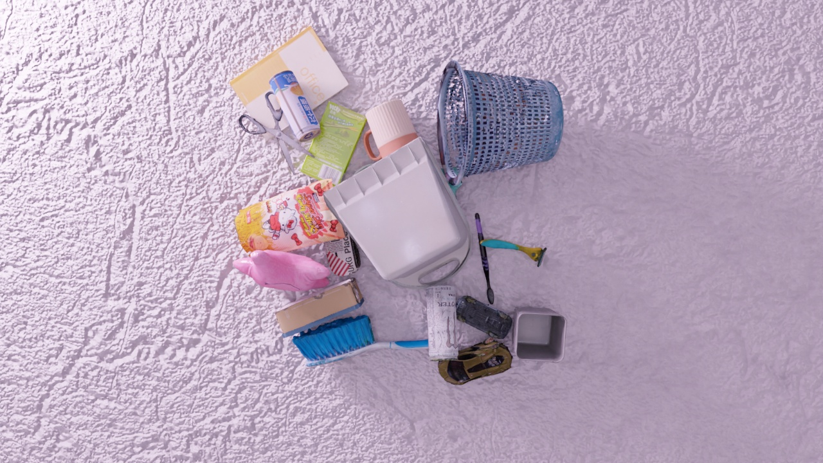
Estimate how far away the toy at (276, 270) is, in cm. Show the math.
Edges: (232, 263), (329, 280)
Real span ≈ 19.3 cm
Apparent span = √((329 - 232)² + (280 - 263)²) = 98 px
Focal length ≈ 590 px
Depth = focal length × real span / apparent span = 590 × 19.3 / 98 = 116.2 cm
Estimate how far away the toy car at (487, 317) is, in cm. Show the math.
Edges: (456, 304), (509, 330)
Real span ≈ 12.0 cm
Apparent span = √((509 - 456)² + (330 - 304)²) = 59 px
Depth = focal length × real span / apparent span = 590 × 12.0 / 59 = 120.0 cm
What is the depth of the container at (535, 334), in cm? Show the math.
Edges: (539, 308), (539, 360)
Real span ≈ 10.2 cm
Apparent span = 360 - 308 = 52 px
Depth = focal length × real span / apparent span = 590 × 10.2 / 52 = 115.7 cm
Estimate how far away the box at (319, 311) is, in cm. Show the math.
Edges: (279, 325), (360, 290)
Real span ≈ 17.6 cm
Apparent span = √((360 - 279)² + (325 - 290)²) = 88 px
Depth = focal length × real span / apparent span = 590 × 17.6 / 88 = 118.0 cm
